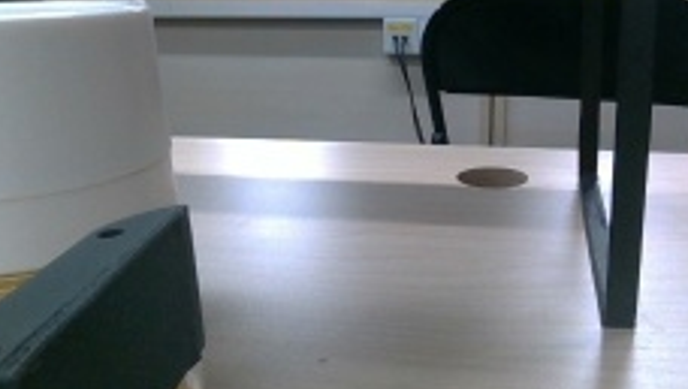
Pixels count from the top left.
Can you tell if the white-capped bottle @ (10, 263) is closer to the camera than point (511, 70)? yep
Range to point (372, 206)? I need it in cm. about 40.1 centimeters
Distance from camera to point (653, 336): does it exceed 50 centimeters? nope
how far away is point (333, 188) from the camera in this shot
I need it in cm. about 44.2 centimeters
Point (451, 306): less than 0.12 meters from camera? nope
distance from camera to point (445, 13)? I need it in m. about 0.894 meters
